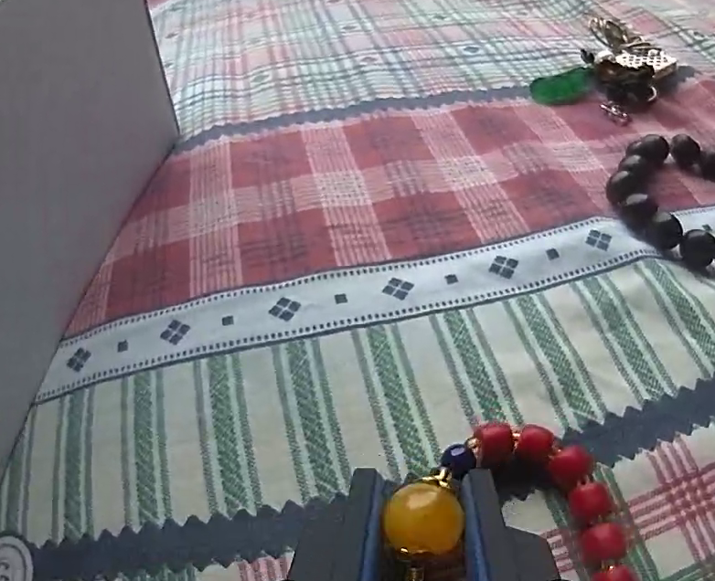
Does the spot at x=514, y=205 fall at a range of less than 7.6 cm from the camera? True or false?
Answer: False
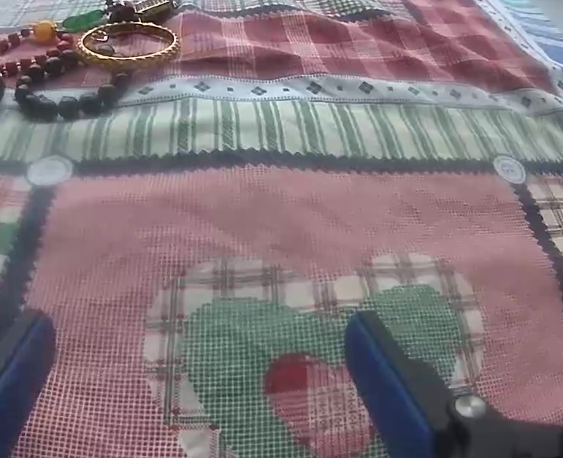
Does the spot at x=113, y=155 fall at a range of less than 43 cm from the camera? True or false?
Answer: True
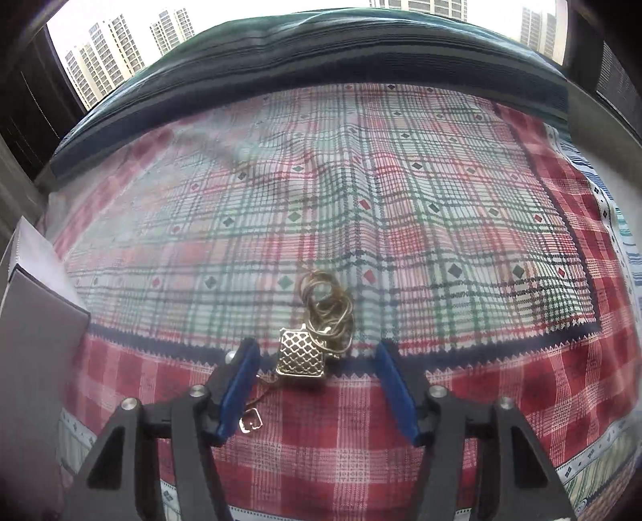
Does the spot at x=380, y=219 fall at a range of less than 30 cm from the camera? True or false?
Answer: True
